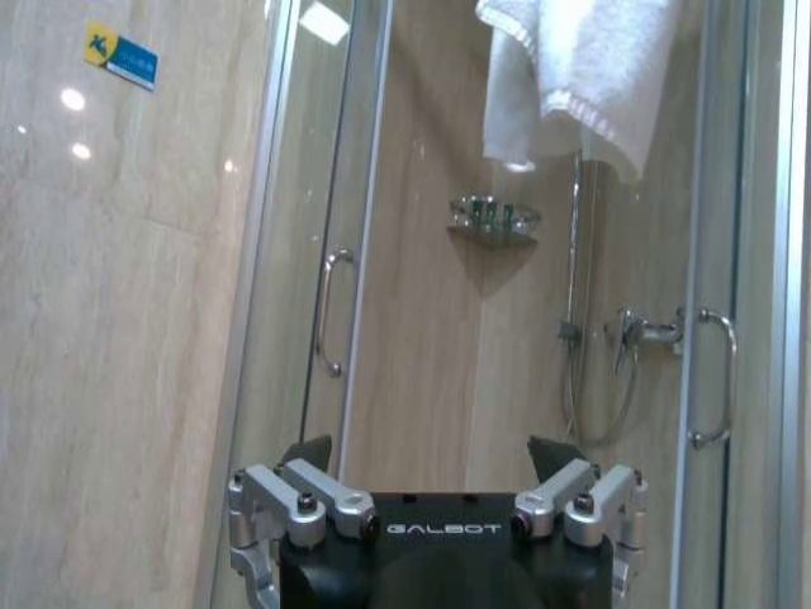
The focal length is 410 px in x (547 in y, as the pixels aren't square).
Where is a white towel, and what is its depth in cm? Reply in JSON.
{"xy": [578, 66], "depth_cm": 44.8}
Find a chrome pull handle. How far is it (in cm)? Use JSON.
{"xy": [707, 316], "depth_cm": 60.6}
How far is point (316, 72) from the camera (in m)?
1.073
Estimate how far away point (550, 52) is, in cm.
46.4
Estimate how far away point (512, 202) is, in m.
1.416
